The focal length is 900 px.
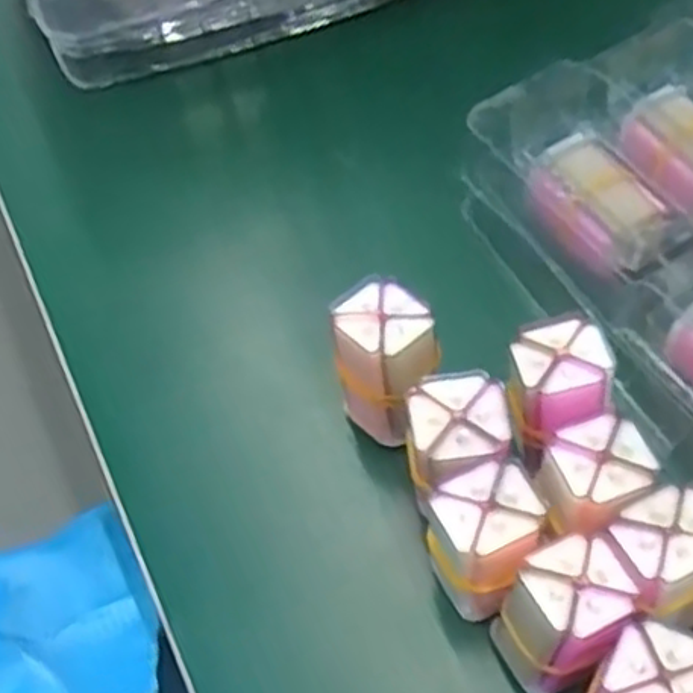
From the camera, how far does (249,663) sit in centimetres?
32.3

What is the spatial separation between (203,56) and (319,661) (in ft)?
1.113

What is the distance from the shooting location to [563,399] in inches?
12.44

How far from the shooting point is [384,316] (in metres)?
0.343

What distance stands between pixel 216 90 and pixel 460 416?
0.294 meters

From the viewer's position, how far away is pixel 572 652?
28.0 cm

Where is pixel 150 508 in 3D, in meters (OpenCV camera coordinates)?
(-0.081, 0.068, 0.376)

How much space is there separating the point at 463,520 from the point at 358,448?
0.101m

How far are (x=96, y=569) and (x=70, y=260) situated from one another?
176 millimetres

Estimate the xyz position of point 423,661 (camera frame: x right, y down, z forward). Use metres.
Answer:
(0.029, 0.118, 0.324)

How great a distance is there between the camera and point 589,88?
0.421m

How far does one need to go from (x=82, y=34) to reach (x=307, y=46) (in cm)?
11.8

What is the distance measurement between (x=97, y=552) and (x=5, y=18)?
298mm

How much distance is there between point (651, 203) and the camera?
0.400 meters

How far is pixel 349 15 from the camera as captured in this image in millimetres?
537

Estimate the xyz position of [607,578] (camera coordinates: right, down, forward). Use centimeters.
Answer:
(8.3, 7.3, 27.4)

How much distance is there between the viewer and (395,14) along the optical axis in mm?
541

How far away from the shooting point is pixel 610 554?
0.920ft
